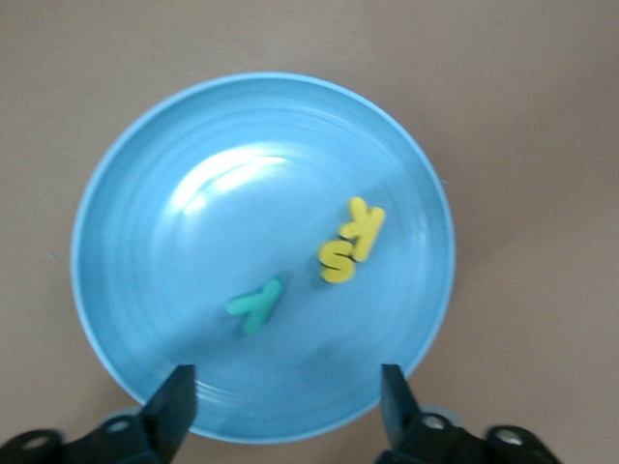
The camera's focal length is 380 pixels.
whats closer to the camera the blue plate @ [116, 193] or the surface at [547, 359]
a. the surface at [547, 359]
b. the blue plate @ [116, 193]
b.
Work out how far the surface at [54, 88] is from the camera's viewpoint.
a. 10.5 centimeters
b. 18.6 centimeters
b.
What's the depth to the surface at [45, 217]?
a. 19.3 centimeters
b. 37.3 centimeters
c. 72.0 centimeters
a.
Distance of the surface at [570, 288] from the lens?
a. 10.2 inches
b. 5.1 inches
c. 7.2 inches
a.
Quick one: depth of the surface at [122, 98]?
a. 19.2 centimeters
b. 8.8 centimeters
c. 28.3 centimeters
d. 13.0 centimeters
a.
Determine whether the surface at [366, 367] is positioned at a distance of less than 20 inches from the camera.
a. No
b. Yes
b.
